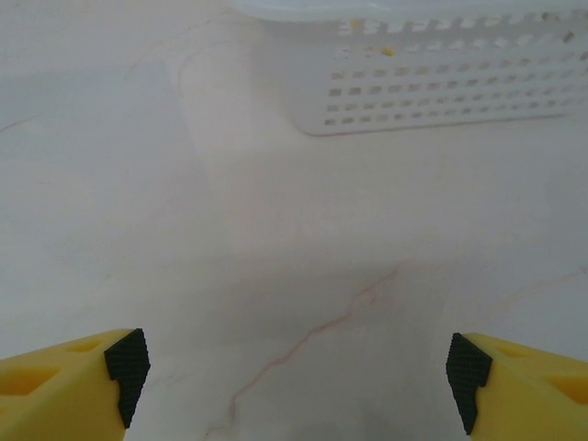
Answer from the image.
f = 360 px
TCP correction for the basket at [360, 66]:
Right 2.9 centimetres, then up 6.1 centimetres.
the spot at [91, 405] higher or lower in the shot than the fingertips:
Lower.
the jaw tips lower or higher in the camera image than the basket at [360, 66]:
Lower.
